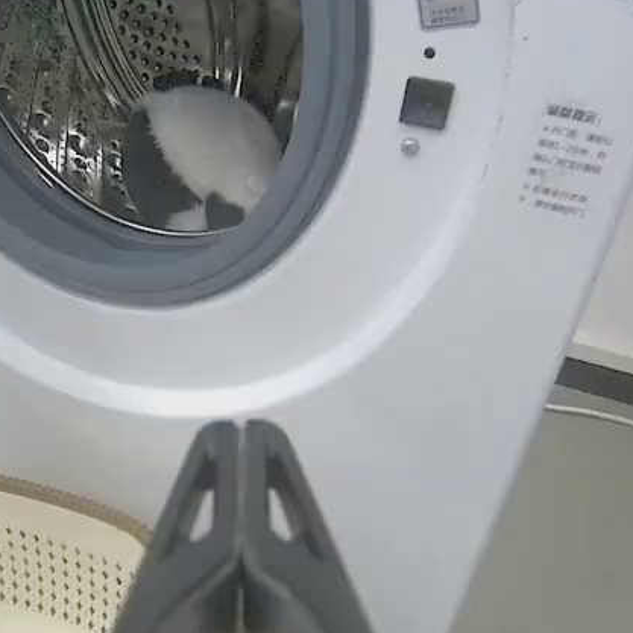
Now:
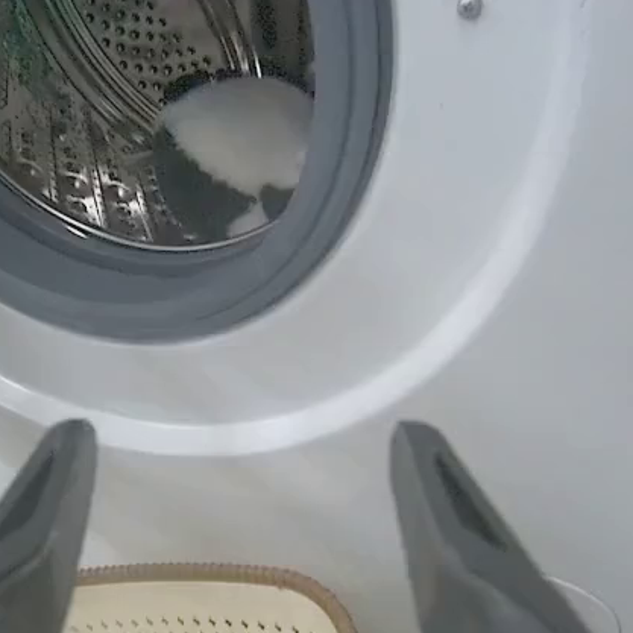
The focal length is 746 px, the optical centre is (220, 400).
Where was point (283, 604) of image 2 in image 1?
[115, 543]
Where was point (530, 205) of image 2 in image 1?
[403, 300]
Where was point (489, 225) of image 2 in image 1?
[372, 302]
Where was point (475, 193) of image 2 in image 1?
[370, 276]
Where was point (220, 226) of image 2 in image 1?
[163, 213]
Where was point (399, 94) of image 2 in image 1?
[341, 184]
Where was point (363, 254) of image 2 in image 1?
[274, 288]
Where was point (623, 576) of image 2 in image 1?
[383, 592]
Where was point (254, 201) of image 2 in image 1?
[199, 202]
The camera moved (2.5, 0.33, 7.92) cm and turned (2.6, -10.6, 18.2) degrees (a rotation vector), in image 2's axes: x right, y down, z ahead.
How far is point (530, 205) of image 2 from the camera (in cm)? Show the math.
Same point in image 1: (403, 300)
Lens distortion: small
Corrected for the turn = (403, 300) rotated by (-2.6, 10.6, -18.2) degrees = (515, 251)
Disparity in y = 251 - 205 = 46 px
Pixels from centre = 251 - 400 = -149 px
Depth = (focal length * move down - pixels from centre * move ahead) / disparity = (746 * 0.33 - (-149) * 7.92) / 46 = (246.18 - (-1180.08)) / 46 = 1426.26 / 46 = 31.0 cm
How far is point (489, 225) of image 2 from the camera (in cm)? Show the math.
Same point in image 1: (372, 302)
Lens distortion: small
Corrected for the turn = (372, 302) rotated by (-2.6, 10.6, -18.2) degrees = (484, 265)
Disparity in y = 265 - 225 = 40 px
Pixels from centre = 265 - 400 = -135 px
Depth = (focal length * move down - pixels from centre * move ahead) / disparity = (746 * 0.33 - (-135) * 7.92) / 40 = (246.18 - (-1069.2)) / 40 = 1315.38 / 40 = 32.9 cm
